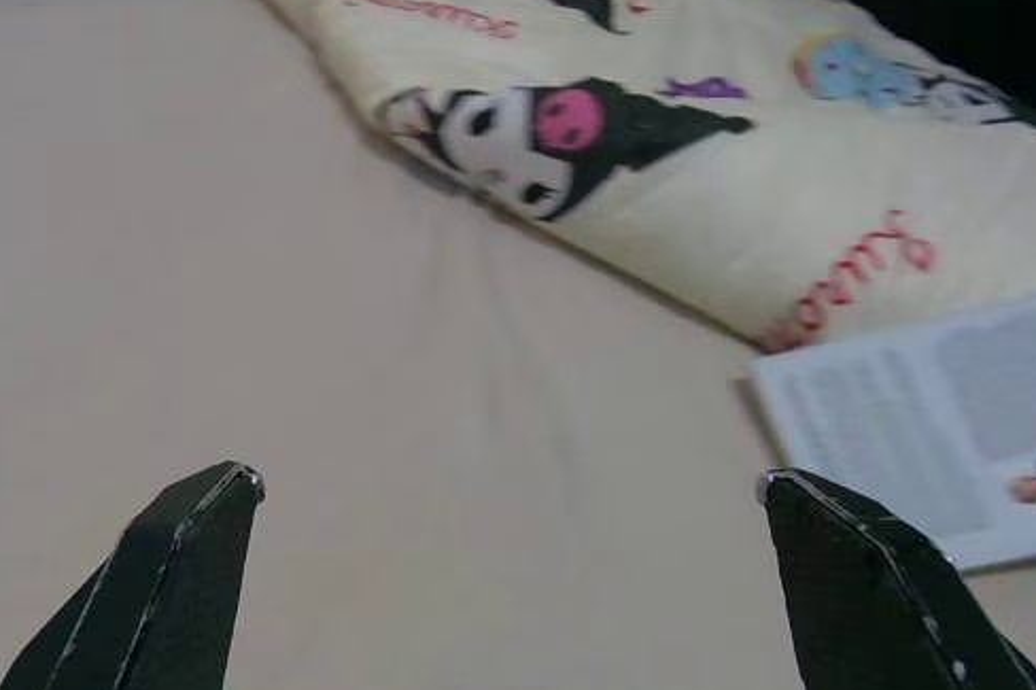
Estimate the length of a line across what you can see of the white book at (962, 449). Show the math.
True size: about 14.5 cm
Opposite edges: (932, 320), (989, 562)
Size in pixels = sqrt((989 - 932)^2 + (562 - 320)^2) = 249 px
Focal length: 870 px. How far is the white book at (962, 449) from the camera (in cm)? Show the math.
Depth = focal length * true size / size in pixels = 870 * 14.5 / 249 = 50.7 cm
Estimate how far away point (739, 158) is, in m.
0.544
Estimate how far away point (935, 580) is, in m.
0.081
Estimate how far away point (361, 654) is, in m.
0.384
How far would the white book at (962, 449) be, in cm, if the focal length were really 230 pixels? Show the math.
Depth = focal length * true size / size in pixels = 230 * 14.5 / 249 = 13.4 cm
